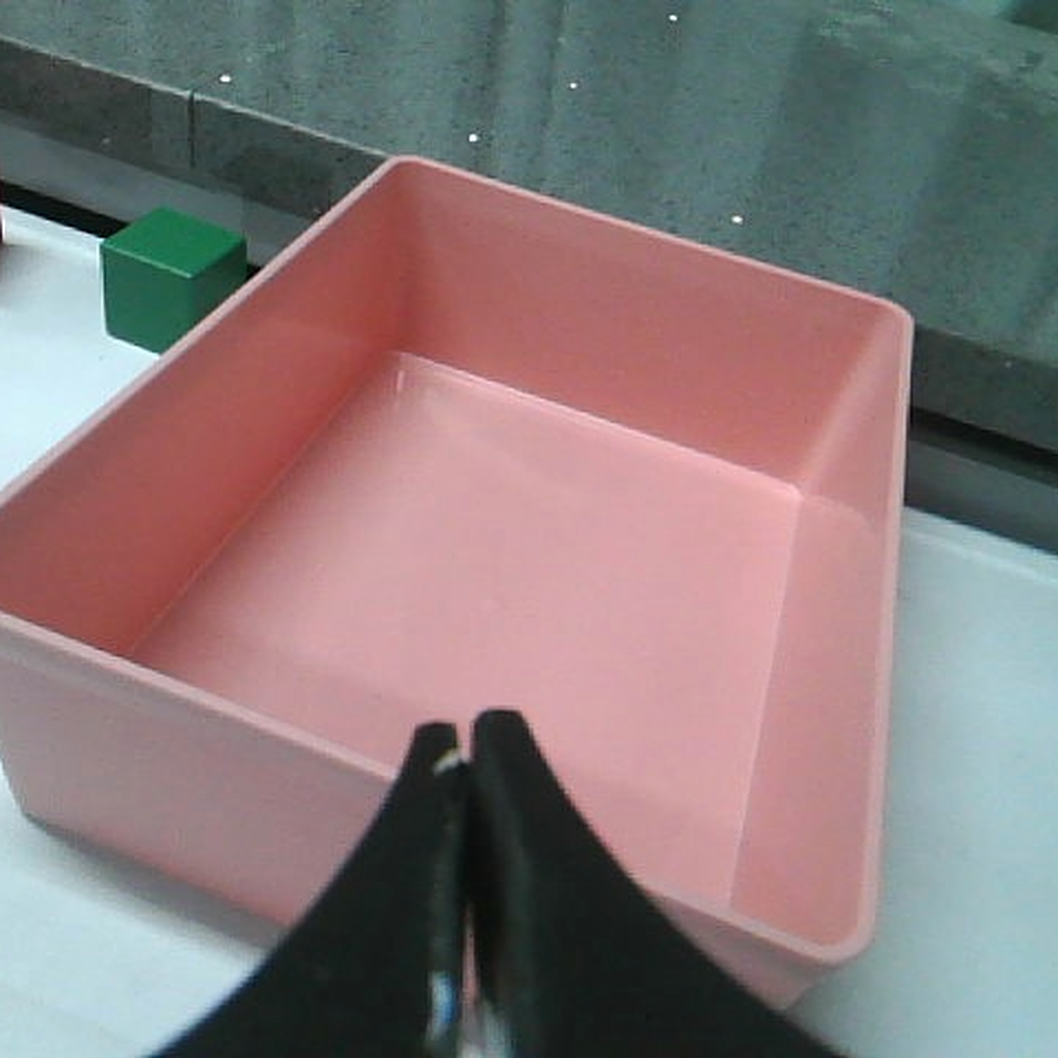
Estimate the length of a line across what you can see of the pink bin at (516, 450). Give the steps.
True size ≈ 24.8 cm
Edge pixels: (14, 484), (888, 631)
Apparent size = √((888 - 14)² + (631 - 484)²) = 886 px
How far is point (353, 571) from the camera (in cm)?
42.3
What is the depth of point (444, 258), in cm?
50.7
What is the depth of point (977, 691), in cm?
44.3
